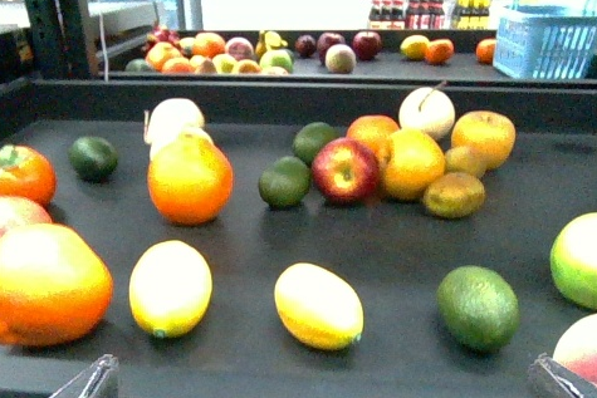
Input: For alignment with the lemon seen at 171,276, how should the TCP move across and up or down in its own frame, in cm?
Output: To line the gripper up with the lemon seen at 171,276 in its own frame, it should move 9.2 centimeters left and 13.5 centimeters down.
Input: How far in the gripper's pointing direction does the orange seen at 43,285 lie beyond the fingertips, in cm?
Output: Approx. 22.2 centimeters.
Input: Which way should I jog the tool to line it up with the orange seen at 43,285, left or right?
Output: The answer is left.
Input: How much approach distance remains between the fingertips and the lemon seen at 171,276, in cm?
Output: Still 25.6 centimeters.
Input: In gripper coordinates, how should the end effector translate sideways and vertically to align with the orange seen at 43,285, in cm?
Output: The gripper should go 17.6 centimeters left and 12.1 centimeters down.
